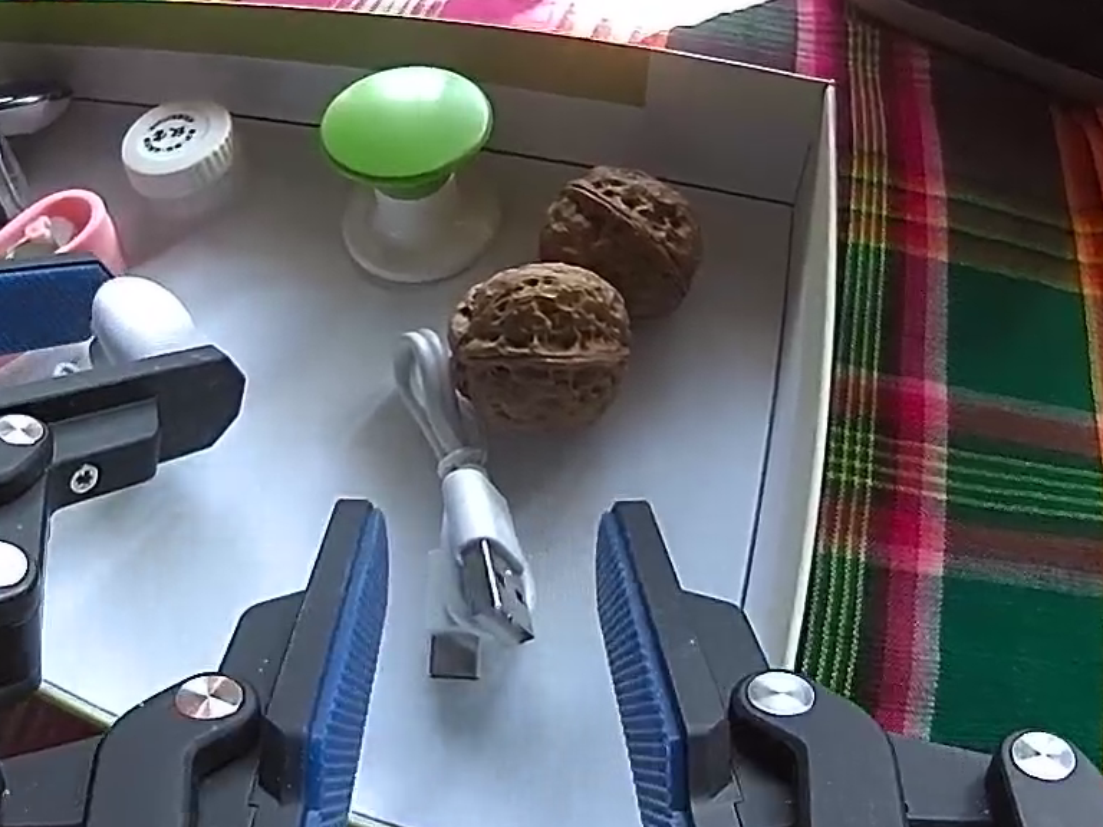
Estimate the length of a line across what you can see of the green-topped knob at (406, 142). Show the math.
True size ≈ 4.4 cm
Opposite edges: (403, 66), (413, 281)
Size in pixels = √((413 − 403)² + (281 − 66)²) = 215 px
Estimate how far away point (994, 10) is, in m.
0.201
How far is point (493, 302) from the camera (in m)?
0.144
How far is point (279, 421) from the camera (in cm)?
16.3
